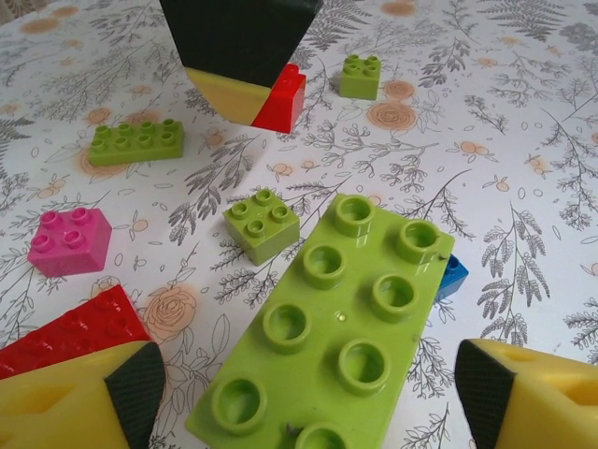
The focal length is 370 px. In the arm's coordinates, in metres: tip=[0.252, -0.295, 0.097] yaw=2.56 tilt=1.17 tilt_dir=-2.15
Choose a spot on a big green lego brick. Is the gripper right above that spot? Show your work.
Big green lego brick: at (336, 318)
Where the gripper would land: (309, 358)
Offset right in the image ~ 0.007 m
Offset up in the image ~ 0.011 m
Image right, in the arm's axes = (cos(yaw), sin(yaw)) = (cos(2.56), sin(2.56)) = (-0.836, 0.549)
Image up, in the arm's axes = (-sin(yaw), cos(yaw)) = (-0.549, -0.836)
Move = offset right * image right + offset up * image up = 0.007 * (-0.836, 0.549) + 0.011 * (-0.549, -0.836) = (-0.012, -0.005) m
Goal = tip + move = (0.252, -0.295) + (-0.012, -0.005) = (0.240, -0.300) m
Distance to move = sqrt((-0.012)**2 + (-0.005)**2) = 0.013 m
Lined up (within 0.02 m)? 0.013 < 0.02, so yes
